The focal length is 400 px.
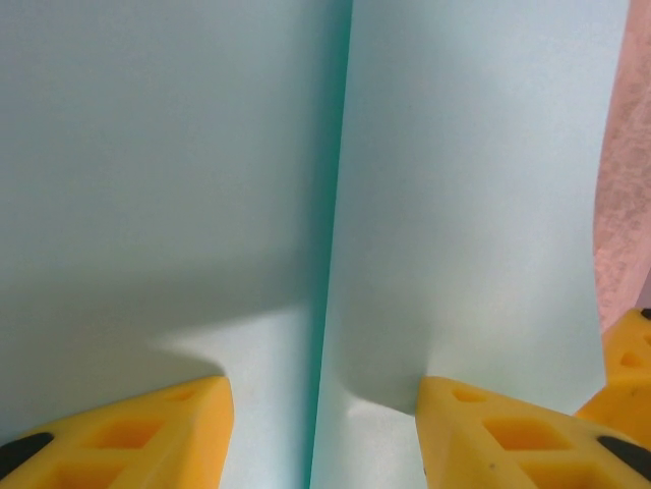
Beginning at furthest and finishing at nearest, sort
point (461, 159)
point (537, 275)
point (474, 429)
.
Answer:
point (537, 275) → point (461, 159) → point (474, 429)

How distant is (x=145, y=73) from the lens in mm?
61

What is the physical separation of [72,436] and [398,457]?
7.9 cm

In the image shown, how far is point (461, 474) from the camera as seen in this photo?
67 mm

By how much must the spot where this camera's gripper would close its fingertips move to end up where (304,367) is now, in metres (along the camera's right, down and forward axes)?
(-0.005, -0.003, 0.013)

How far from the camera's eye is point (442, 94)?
0.089m

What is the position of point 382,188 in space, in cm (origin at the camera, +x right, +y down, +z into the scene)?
(1.4, -1.3, 9.0)

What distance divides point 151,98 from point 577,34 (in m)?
0.106

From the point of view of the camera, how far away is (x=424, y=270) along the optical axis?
97 millimetres

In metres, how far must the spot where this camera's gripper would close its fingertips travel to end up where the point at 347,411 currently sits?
0.013

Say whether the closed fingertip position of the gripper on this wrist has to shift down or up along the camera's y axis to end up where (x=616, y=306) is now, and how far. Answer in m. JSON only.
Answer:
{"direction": "down", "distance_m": 0.026}

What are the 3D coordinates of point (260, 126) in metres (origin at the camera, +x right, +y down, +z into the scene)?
(-0.011, -0.023, 0.075)

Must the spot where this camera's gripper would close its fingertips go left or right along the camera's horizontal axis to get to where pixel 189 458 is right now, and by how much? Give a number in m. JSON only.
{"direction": "left", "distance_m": 0.023}

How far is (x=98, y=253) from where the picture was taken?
65 millimetres

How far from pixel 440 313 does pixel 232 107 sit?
0.069 m

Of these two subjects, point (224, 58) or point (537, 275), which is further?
point (537, 275)

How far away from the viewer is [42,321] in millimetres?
63

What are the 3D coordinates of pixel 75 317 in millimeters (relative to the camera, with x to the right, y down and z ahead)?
(-41, 12, 66)

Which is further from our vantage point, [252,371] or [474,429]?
[252,371]

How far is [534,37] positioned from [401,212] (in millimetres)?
54

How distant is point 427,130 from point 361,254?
32 millimetres

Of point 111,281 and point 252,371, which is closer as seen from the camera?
point 111,281

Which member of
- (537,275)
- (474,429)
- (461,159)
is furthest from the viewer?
(537,275)

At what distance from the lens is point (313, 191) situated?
89mm

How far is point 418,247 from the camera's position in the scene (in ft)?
0.313

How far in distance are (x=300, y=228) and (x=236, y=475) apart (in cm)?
6.6

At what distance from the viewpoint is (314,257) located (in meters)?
0.096
